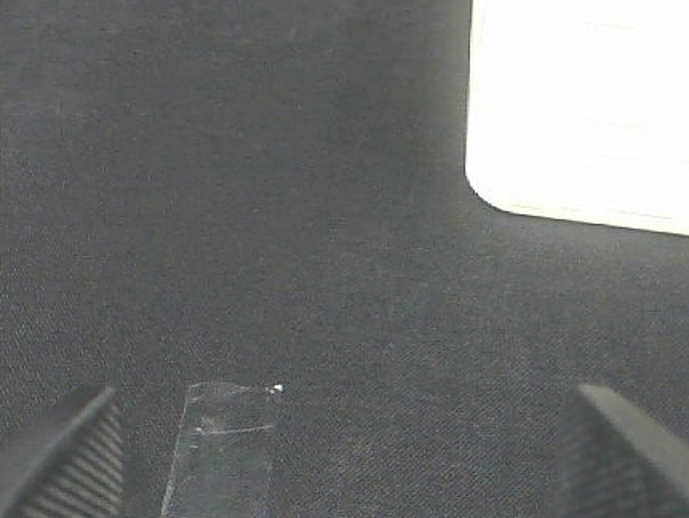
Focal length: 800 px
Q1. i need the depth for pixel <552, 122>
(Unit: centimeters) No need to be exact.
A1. ~39 centimeters

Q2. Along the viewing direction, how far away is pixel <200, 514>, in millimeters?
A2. ~354 millimeters

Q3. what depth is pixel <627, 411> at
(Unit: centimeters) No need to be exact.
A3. ~11 centimeters

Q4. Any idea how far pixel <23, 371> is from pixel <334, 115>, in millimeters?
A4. ~241 millimeters

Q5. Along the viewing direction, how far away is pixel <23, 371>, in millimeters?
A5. ~392 millimeters

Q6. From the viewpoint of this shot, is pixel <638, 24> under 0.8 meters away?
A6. Yes

